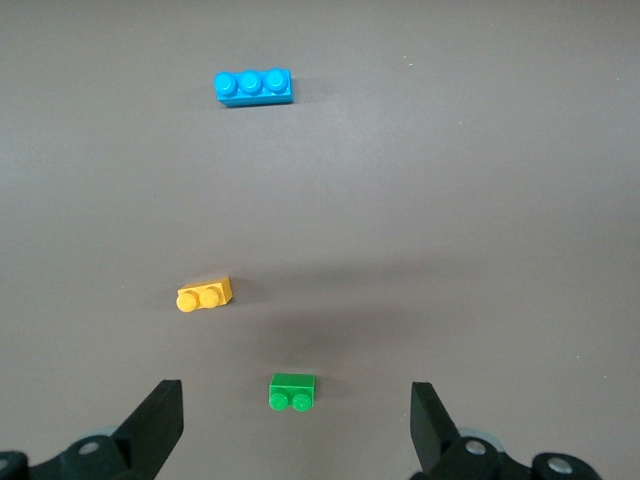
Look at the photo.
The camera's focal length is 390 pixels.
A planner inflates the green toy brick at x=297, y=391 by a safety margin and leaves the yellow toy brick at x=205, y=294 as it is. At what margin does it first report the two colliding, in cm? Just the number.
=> 12.8
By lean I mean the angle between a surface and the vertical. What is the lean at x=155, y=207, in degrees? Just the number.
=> 90
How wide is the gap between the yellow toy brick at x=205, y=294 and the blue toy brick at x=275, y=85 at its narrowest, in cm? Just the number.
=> 22.8
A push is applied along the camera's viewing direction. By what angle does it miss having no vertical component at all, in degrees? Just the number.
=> 82
